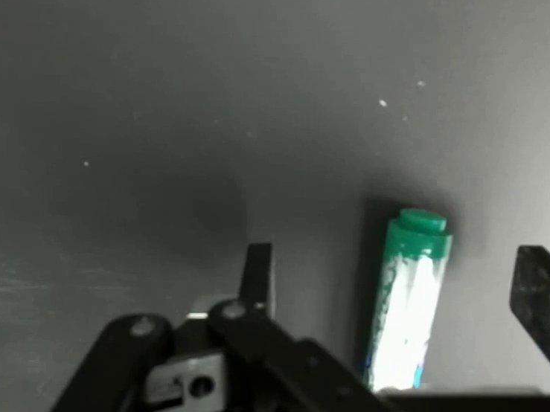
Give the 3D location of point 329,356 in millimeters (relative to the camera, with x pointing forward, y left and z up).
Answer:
(96, -10, -27)

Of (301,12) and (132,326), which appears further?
(301,12)

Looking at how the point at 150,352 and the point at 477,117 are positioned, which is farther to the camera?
the point at 477,117

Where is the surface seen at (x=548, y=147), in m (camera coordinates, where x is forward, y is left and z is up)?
(0.174, -0.089, 0.019)

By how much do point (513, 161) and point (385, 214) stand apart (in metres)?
0.04

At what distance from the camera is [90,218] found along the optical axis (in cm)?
18.3

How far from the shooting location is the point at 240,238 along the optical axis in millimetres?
183

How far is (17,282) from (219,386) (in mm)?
104

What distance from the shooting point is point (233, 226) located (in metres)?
0.18

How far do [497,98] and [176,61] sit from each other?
0.10 meters

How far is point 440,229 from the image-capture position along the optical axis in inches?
6.54

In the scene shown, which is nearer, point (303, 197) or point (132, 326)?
point (132, 326)

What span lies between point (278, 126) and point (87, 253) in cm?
7.7

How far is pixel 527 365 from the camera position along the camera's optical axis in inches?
7.49

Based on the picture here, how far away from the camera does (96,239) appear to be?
0.605 ft

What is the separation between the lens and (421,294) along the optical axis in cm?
16.6

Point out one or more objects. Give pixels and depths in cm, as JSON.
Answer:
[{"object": "green-and-white cylindrical marker", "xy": [409, 294], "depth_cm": 16.6}]

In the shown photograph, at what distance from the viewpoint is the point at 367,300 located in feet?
0.61
